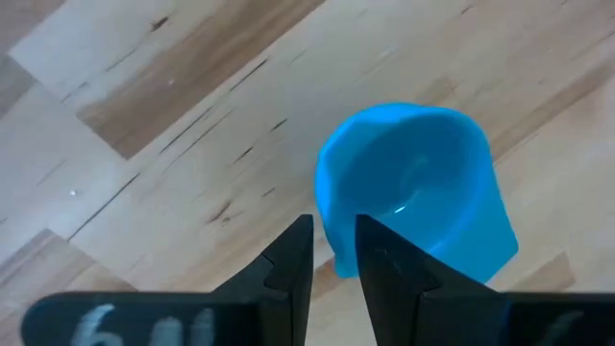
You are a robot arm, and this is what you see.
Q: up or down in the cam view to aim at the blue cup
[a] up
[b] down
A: a
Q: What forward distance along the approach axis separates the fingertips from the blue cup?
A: 2.0 centimetres
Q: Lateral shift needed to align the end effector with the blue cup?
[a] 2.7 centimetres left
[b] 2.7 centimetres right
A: b
